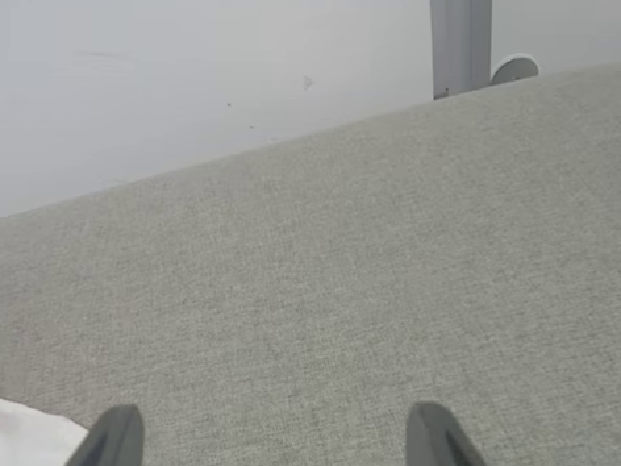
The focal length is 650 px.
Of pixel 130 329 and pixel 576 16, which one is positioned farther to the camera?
pixel 576 16

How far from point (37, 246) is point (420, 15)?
349 mm

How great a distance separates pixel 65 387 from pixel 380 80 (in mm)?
393

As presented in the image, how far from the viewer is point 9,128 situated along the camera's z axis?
50.7 cm

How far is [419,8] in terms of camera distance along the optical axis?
534mm

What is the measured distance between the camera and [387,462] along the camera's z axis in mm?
207

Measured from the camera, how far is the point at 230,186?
1.190ft

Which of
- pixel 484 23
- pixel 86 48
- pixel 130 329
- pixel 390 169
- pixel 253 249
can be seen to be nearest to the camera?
pixel 130 329

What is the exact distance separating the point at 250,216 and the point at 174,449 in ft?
0.455

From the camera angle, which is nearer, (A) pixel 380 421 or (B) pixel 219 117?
(A) pixel 380 421

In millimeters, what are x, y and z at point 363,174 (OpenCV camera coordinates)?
(27, -30, 347)

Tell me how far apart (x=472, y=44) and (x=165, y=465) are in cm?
50.8

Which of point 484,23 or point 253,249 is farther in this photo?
point 484,23

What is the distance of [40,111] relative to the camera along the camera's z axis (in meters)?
0.506

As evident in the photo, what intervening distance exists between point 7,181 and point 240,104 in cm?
20.3

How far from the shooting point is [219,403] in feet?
0.770

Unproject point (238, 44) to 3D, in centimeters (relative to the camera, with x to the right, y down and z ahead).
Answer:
(-5.6, -14.4, 51.7)

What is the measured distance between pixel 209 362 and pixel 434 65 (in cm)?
39.7

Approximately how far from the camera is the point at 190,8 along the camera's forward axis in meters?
0.493

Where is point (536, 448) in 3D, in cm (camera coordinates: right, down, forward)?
(7.1, 6.8, 20.6)

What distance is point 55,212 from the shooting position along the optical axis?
1.255ft

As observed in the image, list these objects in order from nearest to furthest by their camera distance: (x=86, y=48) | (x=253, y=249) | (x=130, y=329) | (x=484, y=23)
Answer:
(x=130, y=329) < (x=253, y=249) < (x=86, y=48) < (x=484, y=23)

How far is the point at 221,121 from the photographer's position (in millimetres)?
547
